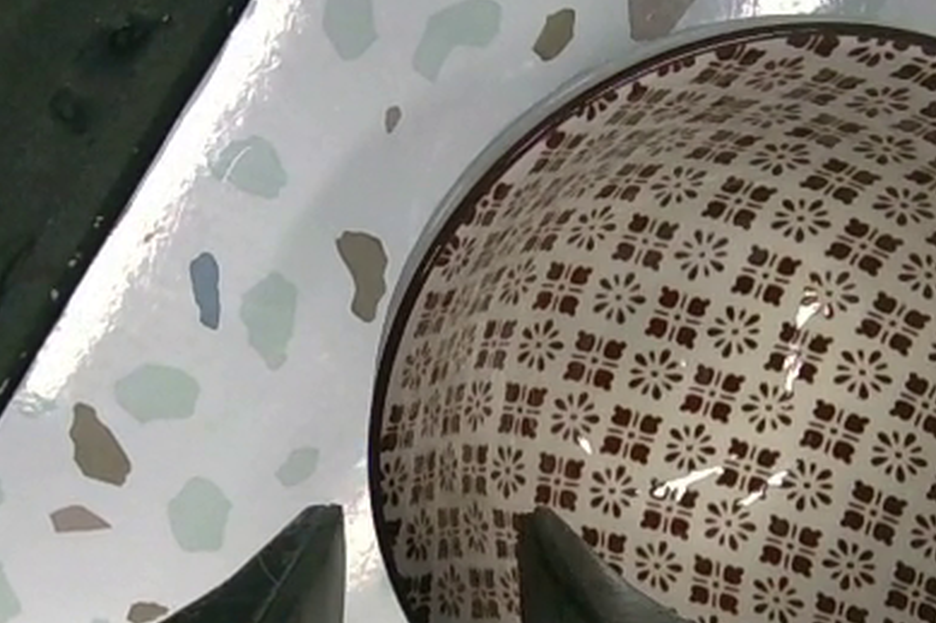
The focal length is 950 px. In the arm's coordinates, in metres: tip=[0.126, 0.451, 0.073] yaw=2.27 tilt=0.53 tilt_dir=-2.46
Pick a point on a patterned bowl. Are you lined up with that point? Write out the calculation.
Patterned bowl: pixel (809, 309)
Where the gripper would land: (426, 528)
Gap right in the picture ≈ 0.072 m
Gap up in the picture ≈ 0.026 m
Picture right, in the arm's axes = (cos(yaw), sin(yaw)) = (cos(2.27), sin(2.27)) = (-0.644, 0.765)
Picture up, in the arm's axes = (-sin(yaw), cos(yaw)) = (-0.765, -0.644)
Move = gap right × picture right + gap up × picture up = 0.072 × (-0.644, 0.765) + 0.026 × (-0.765, -0.644) = (-0.066, 0.038) m
Goal = tip + move = (0.126, 0.451) + (-0.066, 0.038) = (0.060, 0.489) m
Length of the move = √((-0.066)² + 0.038²) = 0.076 m
Lined up (within 0.02 m)? 0.076 ≥ 0.02, so no
